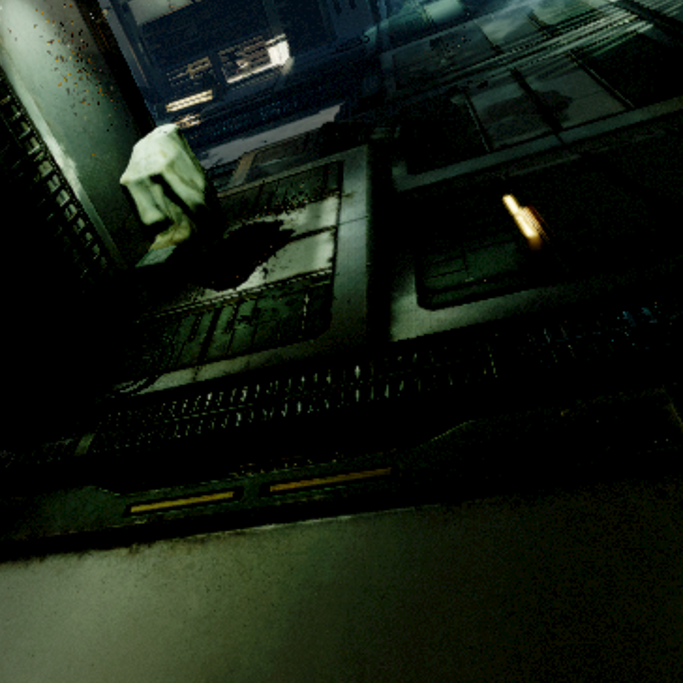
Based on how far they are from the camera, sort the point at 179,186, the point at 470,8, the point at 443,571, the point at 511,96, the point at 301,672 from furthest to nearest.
the point at 470,8, the point at 511,96, the point at 179,186, the point at 443,571, the point at 301,672

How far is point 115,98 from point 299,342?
3.70 m

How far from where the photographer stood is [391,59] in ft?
38.8

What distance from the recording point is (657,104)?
653 centimetres

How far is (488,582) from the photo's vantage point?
219cm

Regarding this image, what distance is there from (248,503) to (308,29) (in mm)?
15116

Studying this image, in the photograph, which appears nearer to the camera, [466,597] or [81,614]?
[466,597]

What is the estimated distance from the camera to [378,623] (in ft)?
7.10

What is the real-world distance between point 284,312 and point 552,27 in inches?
324

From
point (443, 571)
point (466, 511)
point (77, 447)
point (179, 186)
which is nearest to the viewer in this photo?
point (443, 571)

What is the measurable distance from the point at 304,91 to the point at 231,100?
95.0 inches

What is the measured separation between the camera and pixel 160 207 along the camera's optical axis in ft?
16.7

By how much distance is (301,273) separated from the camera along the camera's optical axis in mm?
4501

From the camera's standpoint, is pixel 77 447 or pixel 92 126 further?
pixel 92 126

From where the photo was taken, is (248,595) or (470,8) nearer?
(248,595)

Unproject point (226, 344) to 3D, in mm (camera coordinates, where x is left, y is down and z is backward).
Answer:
(799, 24, -4025)

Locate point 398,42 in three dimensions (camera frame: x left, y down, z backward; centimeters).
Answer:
(-109, -610, -1277)

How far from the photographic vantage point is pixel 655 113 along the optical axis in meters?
6.37

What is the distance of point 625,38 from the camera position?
842cm

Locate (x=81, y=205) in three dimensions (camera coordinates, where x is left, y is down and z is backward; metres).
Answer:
(2.15, -1.11, -4.76)

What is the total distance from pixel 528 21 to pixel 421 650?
11036 mm

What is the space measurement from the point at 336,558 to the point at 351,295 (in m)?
2.01

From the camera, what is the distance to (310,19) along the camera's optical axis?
1511 centimetres
